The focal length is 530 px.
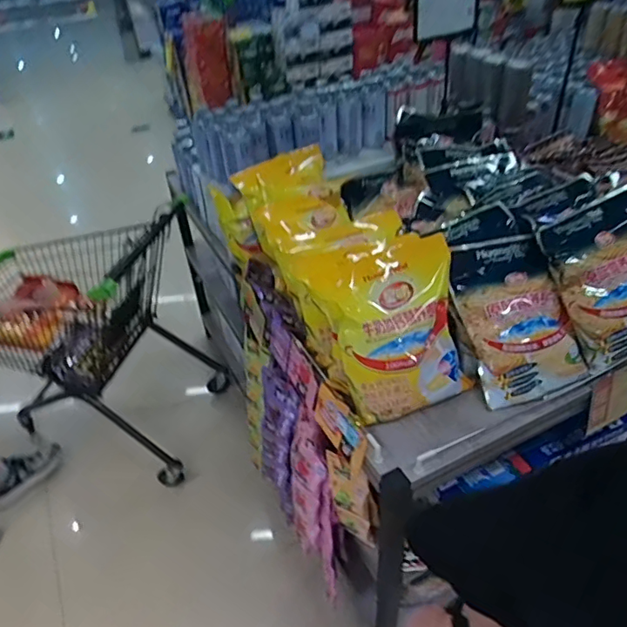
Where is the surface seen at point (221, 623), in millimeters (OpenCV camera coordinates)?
(-322, 1085, 1858)

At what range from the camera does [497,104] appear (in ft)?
5.651

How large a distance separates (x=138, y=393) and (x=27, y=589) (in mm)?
792

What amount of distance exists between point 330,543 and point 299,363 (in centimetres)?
48.2

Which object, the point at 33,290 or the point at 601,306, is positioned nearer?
the point at 601,306

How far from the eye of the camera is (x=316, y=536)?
4.415 feet

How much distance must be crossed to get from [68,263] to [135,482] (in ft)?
2.896

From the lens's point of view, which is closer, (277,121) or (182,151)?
(277,121)

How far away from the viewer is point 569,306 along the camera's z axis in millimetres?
1106

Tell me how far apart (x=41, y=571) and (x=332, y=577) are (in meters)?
1.126

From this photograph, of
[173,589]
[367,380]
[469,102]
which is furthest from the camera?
[173,589]

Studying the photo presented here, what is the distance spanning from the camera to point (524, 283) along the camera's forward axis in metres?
1.108

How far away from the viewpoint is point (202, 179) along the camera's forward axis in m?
1.642

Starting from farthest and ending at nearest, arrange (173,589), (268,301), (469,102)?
1. (173,589)
2. (469,102)
3. (268,301)

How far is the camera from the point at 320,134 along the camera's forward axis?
1.539 m

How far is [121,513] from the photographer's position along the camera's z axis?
2048 millimetres

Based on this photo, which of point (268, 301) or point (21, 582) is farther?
point (21, 582)

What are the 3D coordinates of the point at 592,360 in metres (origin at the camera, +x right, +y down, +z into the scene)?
(0.580, 0.099, 1.101)

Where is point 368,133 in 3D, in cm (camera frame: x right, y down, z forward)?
(16.5, -53.5, 157.8)

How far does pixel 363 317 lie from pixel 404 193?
56.0 cm

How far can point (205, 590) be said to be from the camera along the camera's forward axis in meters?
1.950

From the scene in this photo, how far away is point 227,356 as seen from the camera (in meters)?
2.403

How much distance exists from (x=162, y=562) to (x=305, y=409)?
1189mm
